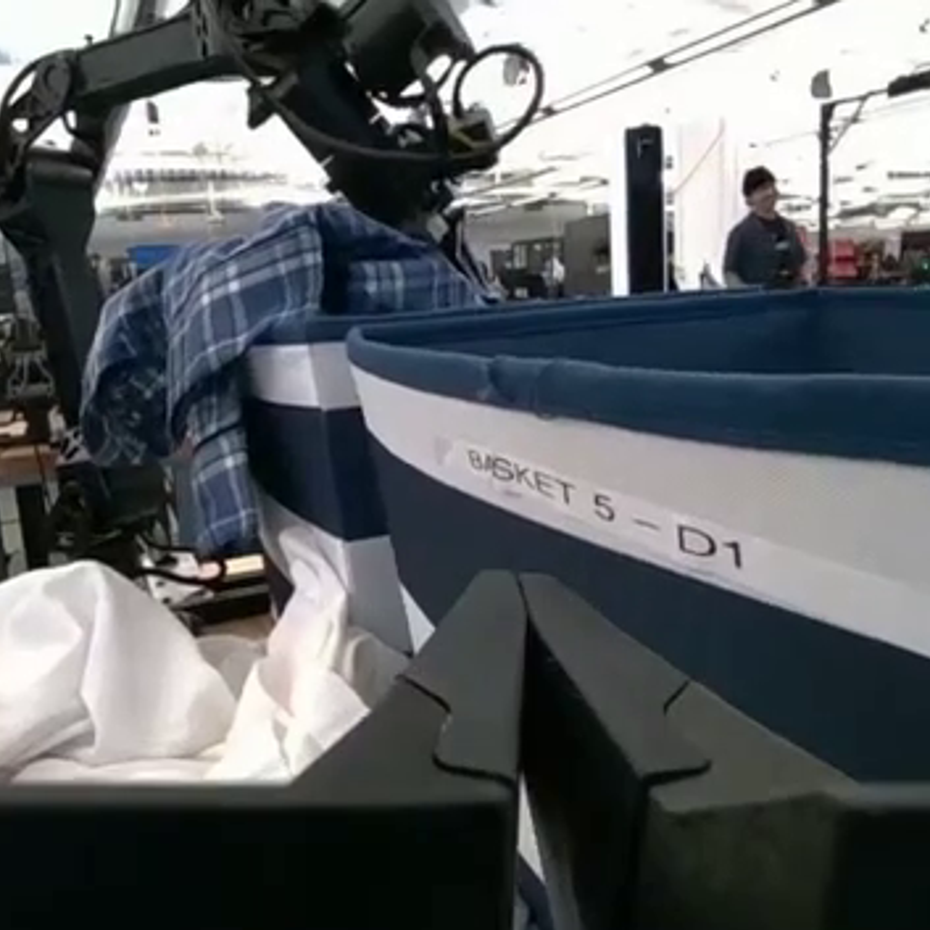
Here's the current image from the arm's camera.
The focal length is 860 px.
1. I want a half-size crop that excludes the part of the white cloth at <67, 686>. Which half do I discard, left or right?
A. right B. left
B
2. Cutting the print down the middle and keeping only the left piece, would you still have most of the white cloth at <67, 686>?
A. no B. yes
B
